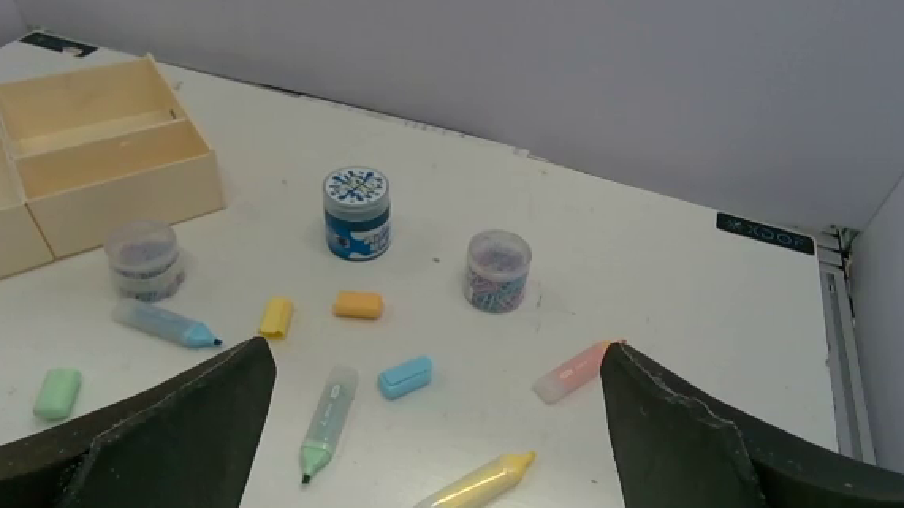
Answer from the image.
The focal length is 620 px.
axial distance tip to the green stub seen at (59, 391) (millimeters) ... 151
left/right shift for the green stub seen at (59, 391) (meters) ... left by 0.30
